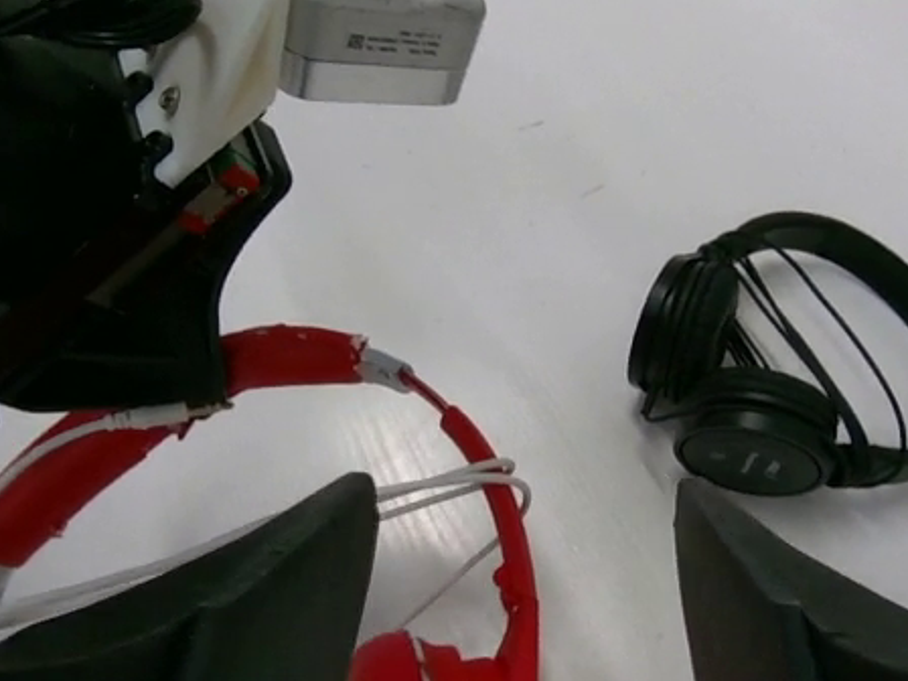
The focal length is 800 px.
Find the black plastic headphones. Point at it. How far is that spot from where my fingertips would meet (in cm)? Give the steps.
Where the fingertips would meet: at (521, 493), depth ≈ 14.9 cm
Black plastic headphones: at (759, 432), depth ≈ 32.9 cm
Ahead = object depth − fingertip depth = 32.9 − 14.9 = 18.0 cm
Right of the fingertips ≈ 9.1 cm
Down from the fingertips ≈ -0.2 cm
Distance = √(ahead² + right² + down²) = √(18.0² + 9.1² + (-0.2)²) = 20.2 cm
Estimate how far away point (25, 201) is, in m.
0.161
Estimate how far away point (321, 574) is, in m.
0.117
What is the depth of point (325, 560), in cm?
11.9
